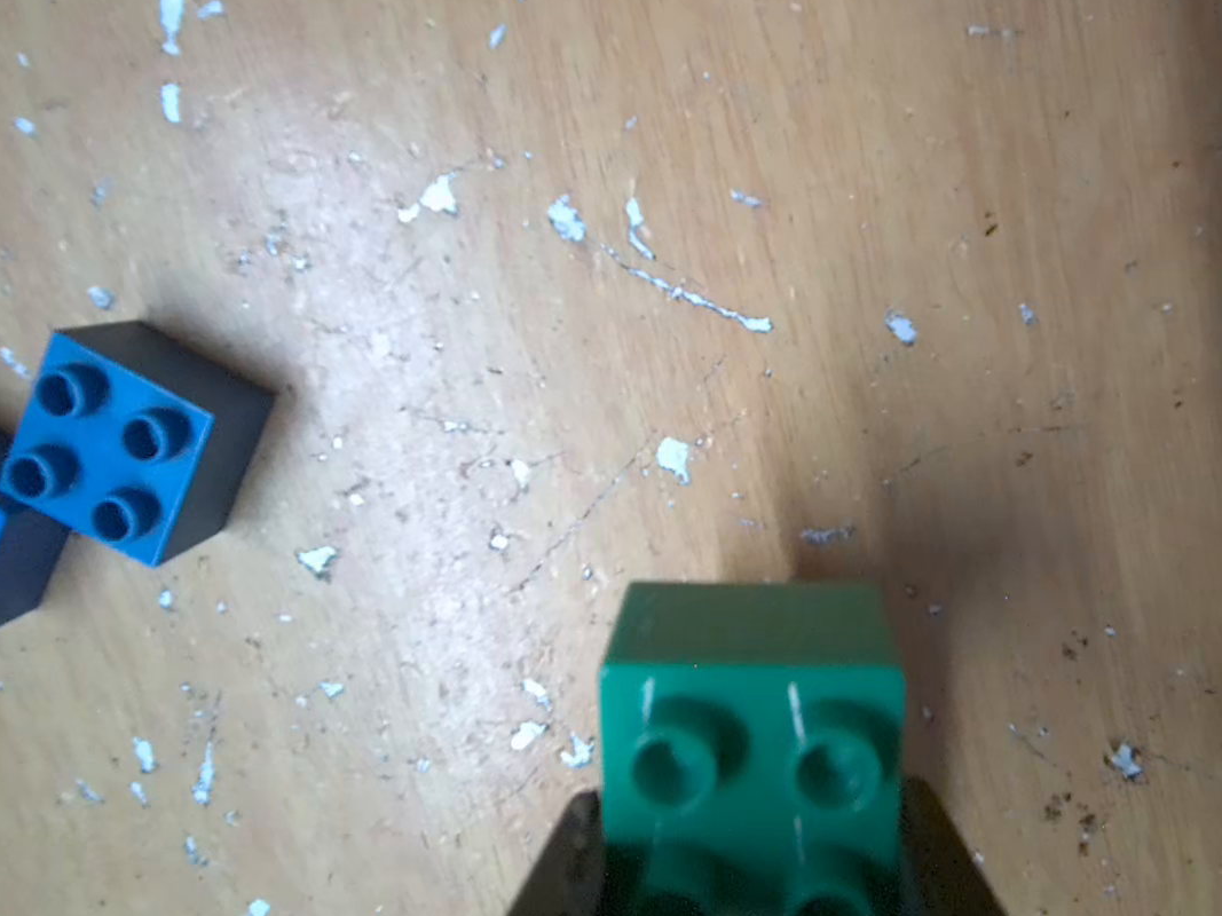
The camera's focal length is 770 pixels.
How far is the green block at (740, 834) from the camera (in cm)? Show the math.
Actual size ≈ 3.0 cm
Edge pixels: (606, 834), (898, 834)
Size in the image = 898 − 606 = 292 px
Distance from the camera = focal length × actual size / size in the image = 770 × 3.0 / 292 = 7.9 cm
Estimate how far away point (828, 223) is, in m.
0.15
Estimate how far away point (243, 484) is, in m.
0.16
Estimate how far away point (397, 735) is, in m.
0.17
